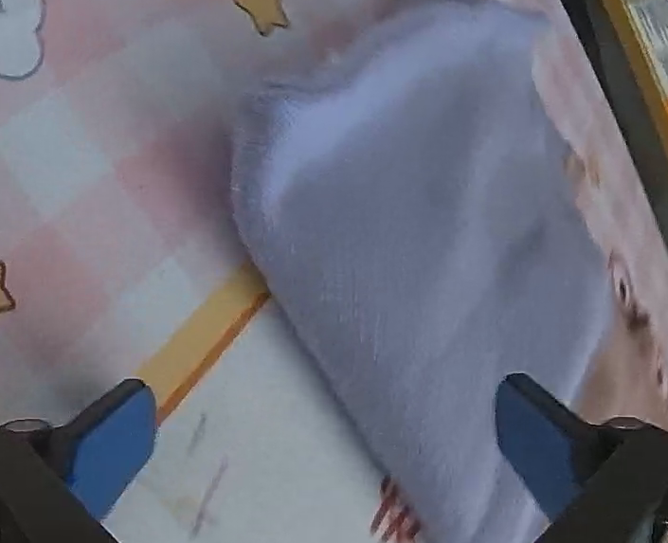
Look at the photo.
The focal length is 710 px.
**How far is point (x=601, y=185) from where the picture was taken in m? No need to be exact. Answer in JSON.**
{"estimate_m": 0.46}

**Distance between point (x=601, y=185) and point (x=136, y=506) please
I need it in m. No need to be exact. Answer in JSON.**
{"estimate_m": 0.39}

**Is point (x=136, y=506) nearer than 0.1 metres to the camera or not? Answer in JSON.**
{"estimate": false}

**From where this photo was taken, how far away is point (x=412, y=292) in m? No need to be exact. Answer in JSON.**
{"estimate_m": 0.22}

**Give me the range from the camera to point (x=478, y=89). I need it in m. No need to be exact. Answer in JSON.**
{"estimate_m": 0.27}

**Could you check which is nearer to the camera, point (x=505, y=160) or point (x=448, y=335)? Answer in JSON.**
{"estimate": "point (x=448, y=335)"}

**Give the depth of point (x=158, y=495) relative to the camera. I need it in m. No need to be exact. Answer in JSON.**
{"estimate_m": 0.17}

